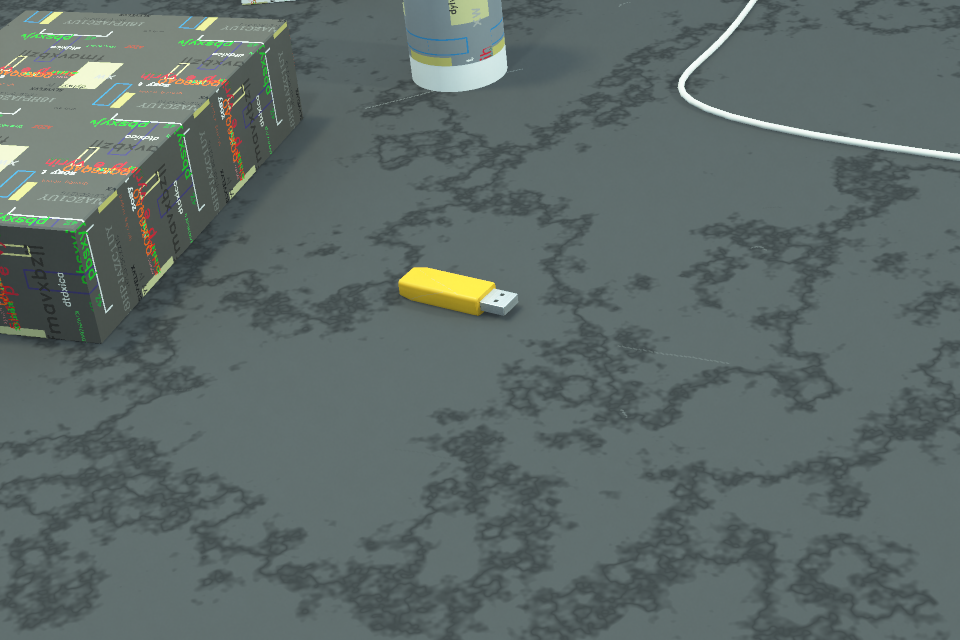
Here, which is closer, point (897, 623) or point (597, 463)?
point (897, 623)

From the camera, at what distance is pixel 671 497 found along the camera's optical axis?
642mm

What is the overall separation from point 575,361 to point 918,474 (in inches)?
5.91

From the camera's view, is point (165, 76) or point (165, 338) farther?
point (165, 76)

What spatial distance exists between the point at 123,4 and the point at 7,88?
257 millimetres

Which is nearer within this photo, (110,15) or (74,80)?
(74,80)

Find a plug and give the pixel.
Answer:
(455, 292)

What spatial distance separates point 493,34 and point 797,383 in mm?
333

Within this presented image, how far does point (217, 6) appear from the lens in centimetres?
110.0

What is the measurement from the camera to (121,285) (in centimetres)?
78.2

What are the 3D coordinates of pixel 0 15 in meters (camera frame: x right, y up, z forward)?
(-0.301, 0.191, 1.124)

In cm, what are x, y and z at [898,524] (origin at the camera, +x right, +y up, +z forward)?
(14.4, -7.1, 61.7)

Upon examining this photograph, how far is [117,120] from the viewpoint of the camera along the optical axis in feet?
2.725

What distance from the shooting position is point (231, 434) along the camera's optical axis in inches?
27.69

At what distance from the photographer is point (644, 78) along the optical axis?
0.949 meters

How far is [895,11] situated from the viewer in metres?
0.992

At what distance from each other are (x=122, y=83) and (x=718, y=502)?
39.0 cm

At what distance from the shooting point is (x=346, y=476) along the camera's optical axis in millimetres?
672
